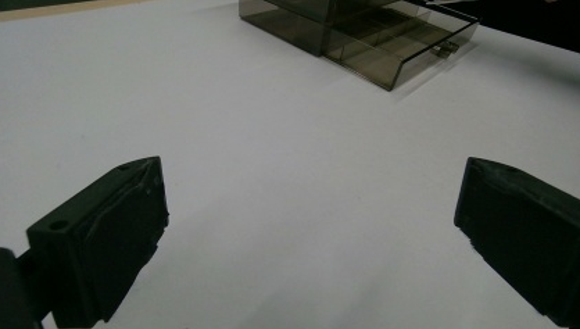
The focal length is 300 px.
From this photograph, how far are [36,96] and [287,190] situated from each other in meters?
0.204

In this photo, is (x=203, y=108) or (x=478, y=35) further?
(x=478, y=35)

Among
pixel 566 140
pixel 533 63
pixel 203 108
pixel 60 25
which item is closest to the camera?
pixel 203 108

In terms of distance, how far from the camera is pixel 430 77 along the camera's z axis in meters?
0.325

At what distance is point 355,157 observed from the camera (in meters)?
0.215

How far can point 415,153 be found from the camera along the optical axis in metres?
0.226

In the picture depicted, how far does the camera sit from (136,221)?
70 millimetres

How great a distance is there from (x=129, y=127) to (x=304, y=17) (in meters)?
0.206

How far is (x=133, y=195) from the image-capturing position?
0.069 meters

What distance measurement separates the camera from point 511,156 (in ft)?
0.779

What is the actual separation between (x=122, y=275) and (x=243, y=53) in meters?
0.286

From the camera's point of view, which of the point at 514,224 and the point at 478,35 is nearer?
the point at 514,224

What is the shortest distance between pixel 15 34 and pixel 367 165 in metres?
0.352

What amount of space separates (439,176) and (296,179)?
0.336 ft

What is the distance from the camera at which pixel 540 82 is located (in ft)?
1.145

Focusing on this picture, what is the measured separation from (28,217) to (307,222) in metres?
0.145

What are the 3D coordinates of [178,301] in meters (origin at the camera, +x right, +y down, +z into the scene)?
(-0.049, 0.061, 0.133)

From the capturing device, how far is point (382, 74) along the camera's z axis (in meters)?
0.289

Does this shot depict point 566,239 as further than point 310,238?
No

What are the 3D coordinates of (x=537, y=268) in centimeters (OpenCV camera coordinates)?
(5.9, 2.5, 7.1)

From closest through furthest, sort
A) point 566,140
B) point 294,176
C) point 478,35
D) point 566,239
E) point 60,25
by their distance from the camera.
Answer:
1. point 566,239
2. point 294,176
3. point 566,140
4. point 60,25
5. point 478,35

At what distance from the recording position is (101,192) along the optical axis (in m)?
0.064

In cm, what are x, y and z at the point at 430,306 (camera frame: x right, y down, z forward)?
(6.8, 6.8, 14.3)
